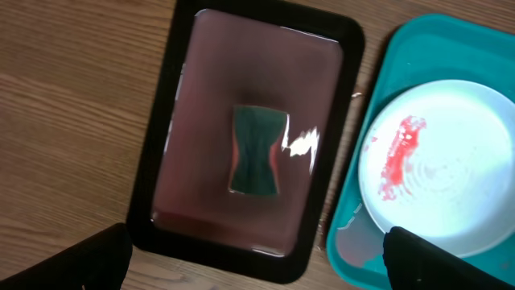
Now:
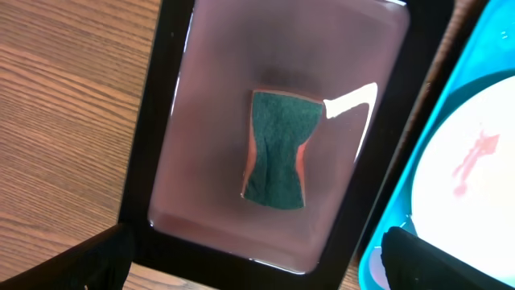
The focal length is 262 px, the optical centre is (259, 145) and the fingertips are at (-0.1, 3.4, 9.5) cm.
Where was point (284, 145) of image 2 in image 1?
[259, 146]
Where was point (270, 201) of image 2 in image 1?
[251, 190]
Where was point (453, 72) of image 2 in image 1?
[375, 87]
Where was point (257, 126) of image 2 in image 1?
[238, 133]
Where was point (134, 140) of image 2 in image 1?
[141, 150]
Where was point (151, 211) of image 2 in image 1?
[153, 211]
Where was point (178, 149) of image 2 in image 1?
[176, 157]
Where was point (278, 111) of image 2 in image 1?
[253, 120]
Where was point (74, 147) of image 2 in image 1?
[88, 160]
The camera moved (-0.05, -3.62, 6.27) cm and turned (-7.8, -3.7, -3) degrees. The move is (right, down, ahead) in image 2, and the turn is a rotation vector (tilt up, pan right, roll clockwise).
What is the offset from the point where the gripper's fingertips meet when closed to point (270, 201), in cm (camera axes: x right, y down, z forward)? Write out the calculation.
Match in image 1: (251, 190)
Lens distortion: small
Without the rotation = (251, 190) rotated by (7.8, 3.7, 3) degrees = (267, 154)
Shift in y = 154 - 201 = -47 px
Pixels from centre = 154 - 145 = 9 px
Depth = (focal length * move down - pixels from centre * move ahead) / shift = (262 * (-3.62) - 9 * 6.27) / (-47) = (-948.44 - 56.43) / (-47) = -1004.87 / (-47) = 21.4 cm
Right of the camera = (x - centre x) * depth / focal length = (270 - 259) * 21.4 / 262 = 0.9 cm
Down from the camera = (y - centre y) * depth / focal length = (201 - 145) * 21.4 / 262 = 4.6 cm
Offset = (right, down, depth) - fingertips = (0.9, 4.6, 21.4) - (-0.1, 3.4, 9.5) = (1.0, 1.2, 11.9) cm
Between the fingers? no
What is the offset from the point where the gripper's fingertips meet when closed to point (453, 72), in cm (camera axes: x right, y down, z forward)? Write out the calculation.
Match in image 1: (375, 87)
Lens distortion: small
Without the rotation = (375, 87) rotated by (7.8, 3.7, 3) degrees = (405, 53)
Shift in x = 405 - 453 = -48 px
Pixels from centre = 405 - 259 = 146 px
Depth = (focal length * move right - pixels from centre * move ahead) / shift = (262 * (-0.05) - 146 * 6.27) / (-48) = (-13.1 - 915.42) / (-48) = -928.52 / (-48) = 19.3 cm
Right of the camera ≈ 14.5 cm
Down from the camera ≈ -5.5 cm
Offset = (right, down, depth) - fingertips = (14.5, -5.5, 19.3) - (-0.1, 3.4, 9.5) = (14.6, -8.9, 9.8) cm
Between the fingers? no
